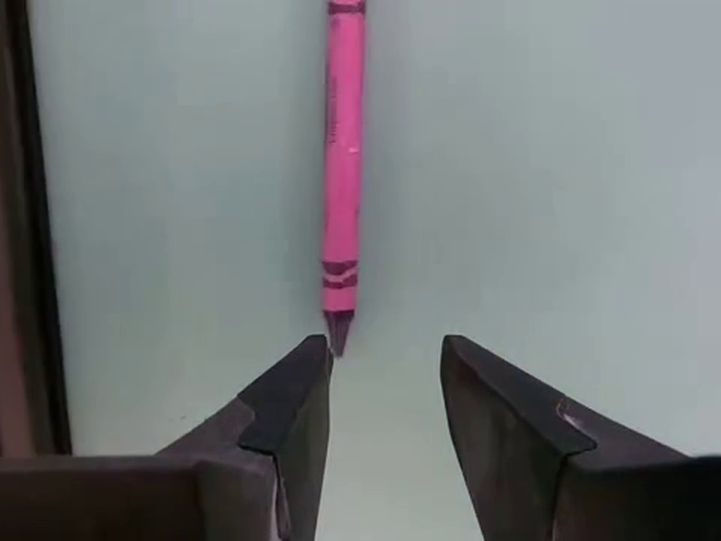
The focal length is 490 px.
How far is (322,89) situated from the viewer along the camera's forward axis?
0.116 m

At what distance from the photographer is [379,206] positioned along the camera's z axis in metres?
0.122

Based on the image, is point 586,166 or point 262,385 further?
point 586,166

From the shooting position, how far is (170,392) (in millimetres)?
127

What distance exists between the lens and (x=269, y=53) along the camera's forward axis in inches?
4.46

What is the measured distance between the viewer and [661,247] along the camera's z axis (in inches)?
5.11

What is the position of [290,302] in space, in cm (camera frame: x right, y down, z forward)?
(-1.8, 0.8, 12.5)

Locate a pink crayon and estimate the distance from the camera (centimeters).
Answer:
[343, 151], 11.5 centimeters

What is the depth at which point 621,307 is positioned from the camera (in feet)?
0.434

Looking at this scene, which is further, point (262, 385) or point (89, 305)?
point (89, 305)

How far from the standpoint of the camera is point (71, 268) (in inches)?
4.68

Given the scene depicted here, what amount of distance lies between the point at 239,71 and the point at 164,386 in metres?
0.082

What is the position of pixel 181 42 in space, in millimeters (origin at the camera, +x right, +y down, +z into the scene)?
(-42, -53, 111)

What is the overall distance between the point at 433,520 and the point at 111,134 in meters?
0.135

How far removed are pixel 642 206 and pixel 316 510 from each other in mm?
108

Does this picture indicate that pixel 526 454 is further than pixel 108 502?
Yes

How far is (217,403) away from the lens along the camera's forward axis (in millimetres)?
129

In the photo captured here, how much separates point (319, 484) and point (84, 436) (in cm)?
7.7
